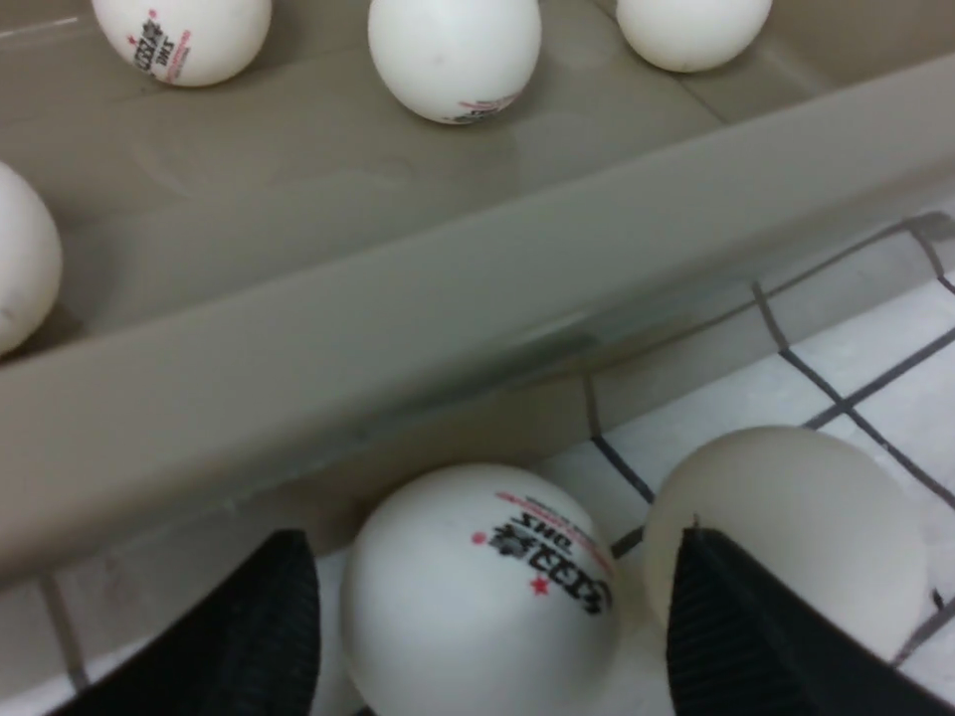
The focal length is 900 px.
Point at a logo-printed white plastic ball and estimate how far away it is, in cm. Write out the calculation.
Pixel: (480, 623)
Edges: (342, 590), (613, 590)
Size in pixels = 613 - 342 = 271 px
Actual size ≈ 3.5 cm
Distance from the camera = focal length * actual size / size in pixels = 900 * 3.5 / 271 = 11.6 cm
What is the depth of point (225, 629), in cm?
8.8
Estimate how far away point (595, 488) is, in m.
0.16
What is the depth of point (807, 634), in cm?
8.8
